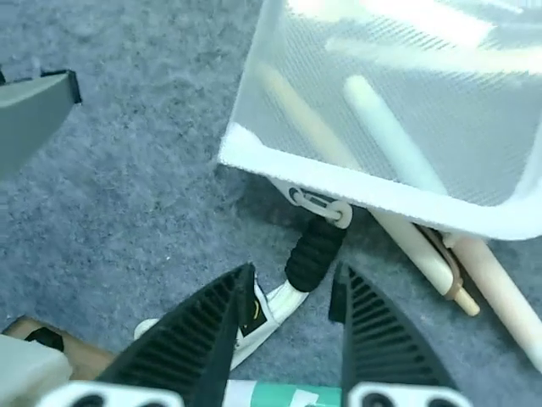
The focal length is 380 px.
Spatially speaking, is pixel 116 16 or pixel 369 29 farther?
pixel 116 16

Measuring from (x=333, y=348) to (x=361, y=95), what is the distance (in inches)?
4.52

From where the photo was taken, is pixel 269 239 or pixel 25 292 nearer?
pixel 269 239

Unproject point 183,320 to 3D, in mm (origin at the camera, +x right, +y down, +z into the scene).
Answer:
(-25, 30, 97)

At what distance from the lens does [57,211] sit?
0.21 meters

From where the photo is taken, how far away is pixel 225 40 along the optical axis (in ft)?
0.60

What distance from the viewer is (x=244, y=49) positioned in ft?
0.60

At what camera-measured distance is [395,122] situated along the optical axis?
0.546 feet

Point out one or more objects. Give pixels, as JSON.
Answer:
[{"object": "white mesh pouch", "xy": [382, 191]}]

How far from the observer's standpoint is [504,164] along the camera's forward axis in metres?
0.16

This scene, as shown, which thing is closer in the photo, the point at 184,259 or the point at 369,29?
the point at 369,29

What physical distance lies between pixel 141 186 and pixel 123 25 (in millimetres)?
83

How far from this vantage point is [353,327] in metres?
0.10

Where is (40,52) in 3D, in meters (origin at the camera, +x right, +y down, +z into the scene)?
(-0.132, -0.083, 0.209)

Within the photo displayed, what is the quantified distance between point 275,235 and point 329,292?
0.117 ft

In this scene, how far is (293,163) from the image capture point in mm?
142

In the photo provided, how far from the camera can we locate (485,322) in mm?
159

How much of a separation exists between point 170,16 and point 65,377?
182 mm
